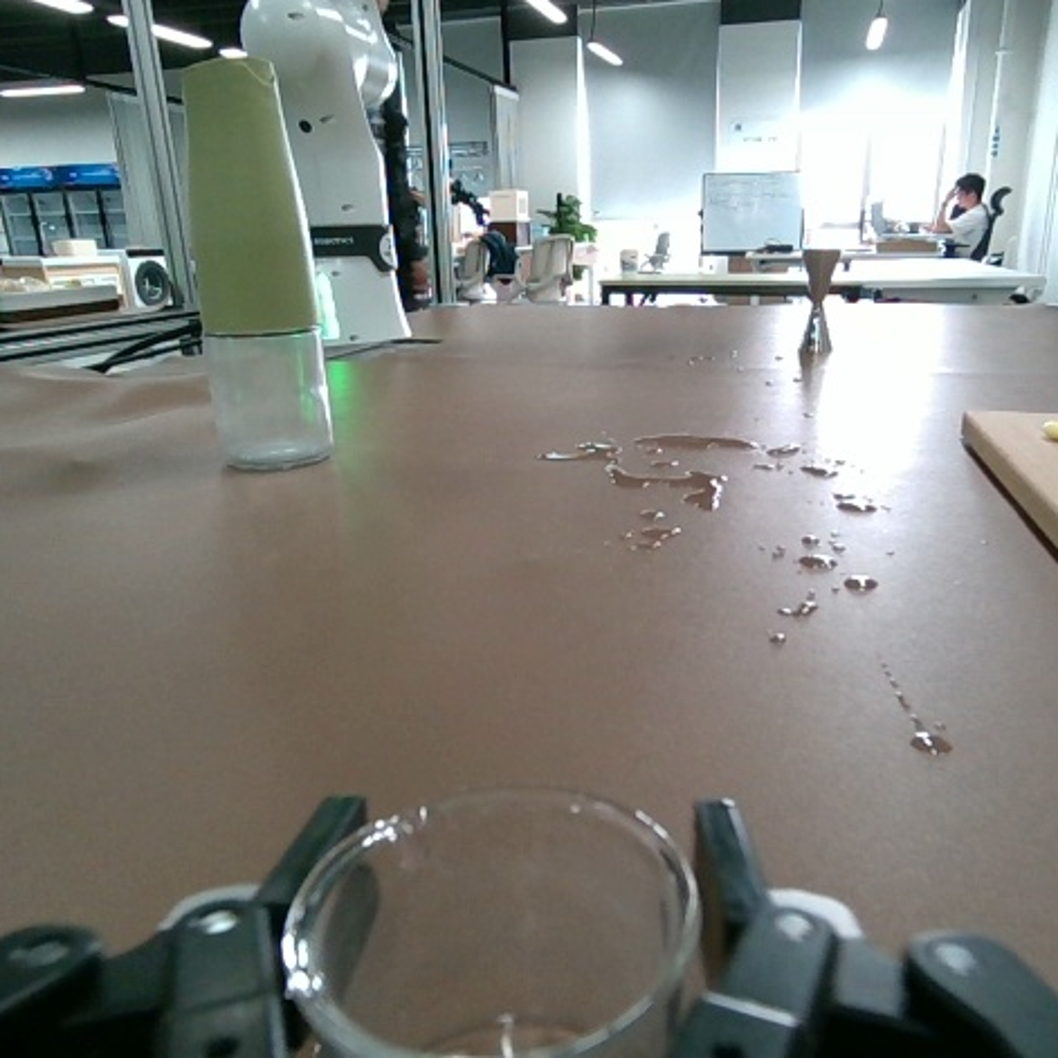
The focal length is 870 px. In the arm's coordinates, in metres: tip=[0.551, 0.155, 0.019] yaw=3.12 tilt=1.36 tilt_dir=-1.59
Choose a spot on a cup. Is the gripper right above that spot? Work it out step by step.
Cup: at (513, 922)
Going straight down, the gripper lands at: (543, 959)
Error right in the image ≈ -0.004 m
Error up in the image ≈ -0.016 m, ignoring height (the point only appears above the landing spot because of the viewpoint)
Image right, in the arm's axes = (cos(yaw), sin(yaw)) = (cos(3.12), sin(3.12)) = (-1.000, 0.022)
Image up, in the arm's axes = (-sin(yaw), cos(yaw)) = (-0.022, -1.000)
Move = error right × image right + error up × image up = -0.004 × (-1.000, 0.022) + (-0.016) × (-0.022, -1.000) = (0.004, 0.016) m
Goal = tip + move = (0.551, 0.155) + (0.004, 0.016) = (0.555, 0.171) m
Distance to move = √(0.004² + 0.016²) = 0.016 m
Lined up (within 0.02 m)? 0.016 < 0.02, so yes
